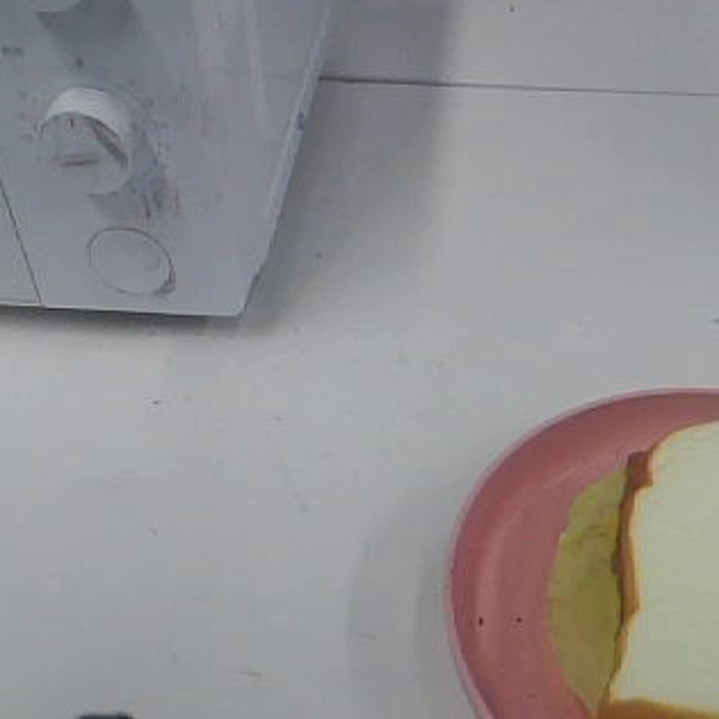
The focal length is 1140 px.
Scanning this photo from bottom to top, which of the round button at pixel (x=131, y=261) or the white knob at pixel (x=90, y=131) do you reach last?
the white knob
In a top-to-bottom list of what's in the photo, would the white knob be placed ahead of the round button at pixel (x=131, y=261)?
yes
If you kept only the pixel columns with index above width / 2, would the white knob still be visible?
no
If one arm comes in from the left edge of the photo and another from the right, which arm is nearer to the pink plate at pixel (x=510, y=523), left or right?
right
Compared with the left side of the image, does the right side show less or more of the round button at pixel (x=131, y=261)?
less
